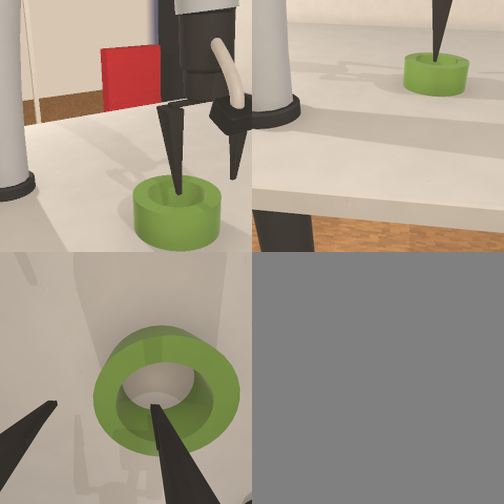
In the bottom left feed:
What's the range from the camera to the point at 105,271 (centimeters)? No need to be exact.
13 centimeters
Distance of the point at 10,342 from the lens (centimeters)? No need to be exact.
17 centimeters
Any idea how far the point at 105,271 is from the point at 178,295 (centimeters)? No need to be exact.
6 centimeters
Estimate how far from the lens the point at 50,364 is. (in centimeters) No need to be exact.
17 centimeters
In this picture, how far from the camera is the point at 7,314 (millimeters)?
155 millimeters
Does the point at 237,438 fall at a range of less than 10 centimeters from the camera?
No
